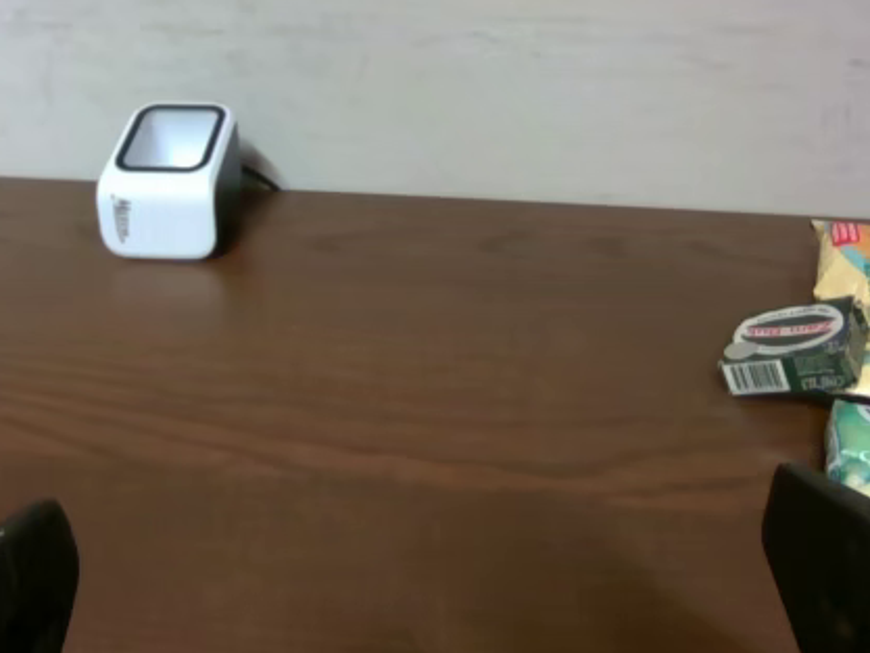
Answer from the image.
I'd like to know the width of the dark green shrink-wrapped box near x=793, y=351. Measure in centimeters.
About 4.3 centimeters.

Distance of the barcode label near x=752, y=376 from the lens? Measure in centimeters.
Its depth is about 36.3 centimeters.

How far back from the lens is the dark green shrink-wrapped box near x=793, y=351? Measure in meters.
0.346 meters or so.

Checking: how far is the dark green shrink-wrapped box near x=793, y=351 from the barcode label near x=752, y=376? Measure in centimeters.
It's about 2.6 centimeters.

